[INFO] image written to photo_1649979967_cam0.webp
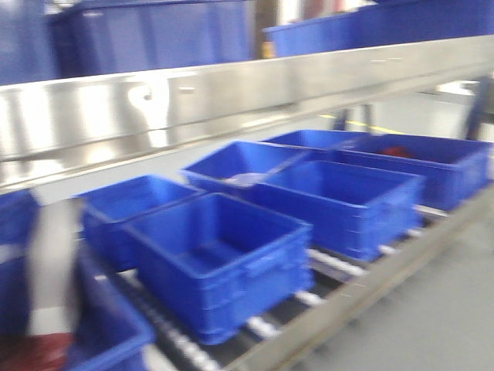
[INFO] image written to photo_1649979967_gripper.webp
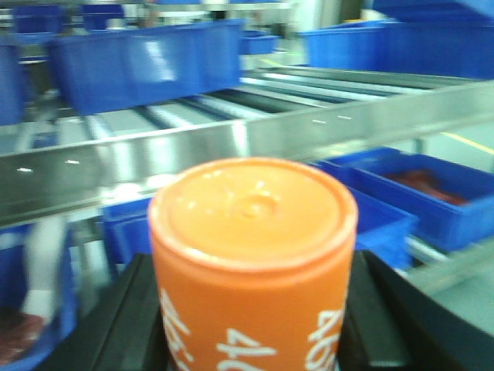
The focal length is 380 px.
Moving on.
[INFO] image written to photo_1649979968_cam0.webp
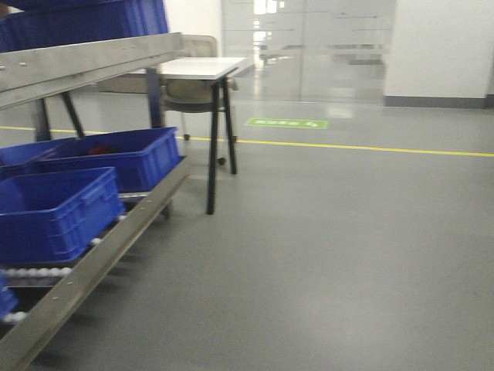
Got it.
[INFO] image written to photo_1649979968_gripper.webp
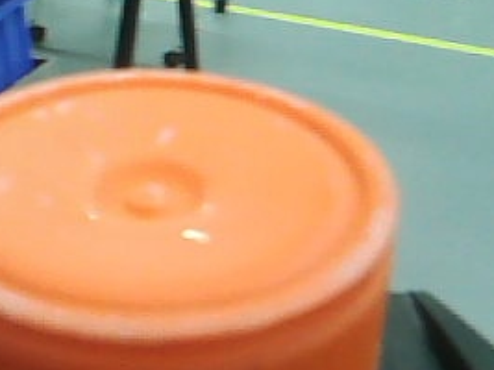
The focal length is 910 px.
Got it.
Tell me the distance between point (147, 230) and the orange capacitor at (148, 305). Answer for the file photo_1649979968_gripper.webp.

About 0.009 meters.

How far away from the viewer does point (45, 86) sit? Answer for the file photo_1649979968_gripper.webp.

About 0.099 meters.

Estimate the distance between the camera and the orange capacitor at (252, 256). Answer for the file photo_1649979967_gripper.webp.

About 0.074 meters.

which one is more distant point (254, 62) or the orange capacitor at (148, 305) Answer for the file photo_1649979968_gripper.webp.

Point (254, 62).

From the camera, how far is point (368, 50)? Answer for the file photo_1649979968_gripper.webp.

About 2.844 meters.

